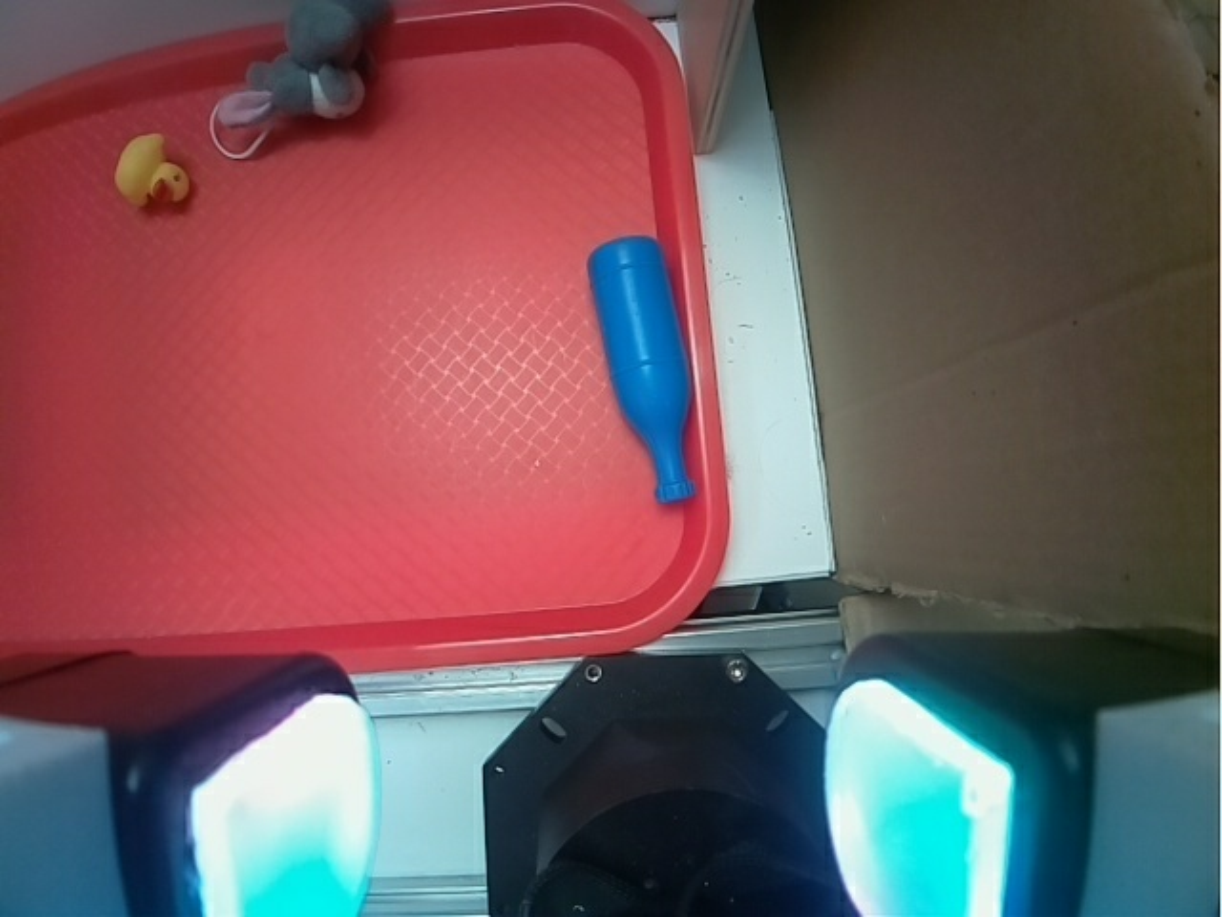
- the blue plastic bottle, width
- 3.3cm.
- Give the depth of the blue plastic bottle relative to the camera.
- 26.3cm.
